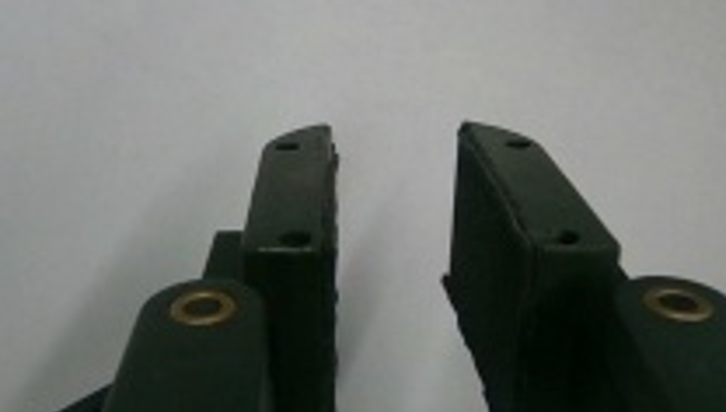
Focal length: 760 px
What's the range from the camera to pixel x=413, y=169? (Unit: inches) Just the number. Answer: 5.8
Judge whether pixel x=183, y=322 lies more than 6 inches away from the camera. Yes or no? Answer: No
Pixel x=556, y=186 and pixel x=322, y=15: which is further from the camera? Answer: pixel x=322, y=15
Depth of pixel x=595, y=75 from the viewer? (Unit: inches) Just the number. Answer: 6.7
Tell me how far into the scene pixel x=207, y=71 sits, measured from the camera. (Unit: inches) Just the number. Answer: 5.6
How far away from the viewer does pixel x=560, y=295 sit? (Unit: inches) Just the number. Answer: 3.1
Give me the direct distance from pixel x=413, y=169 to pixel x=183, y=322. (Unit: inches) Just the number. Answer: 3.2
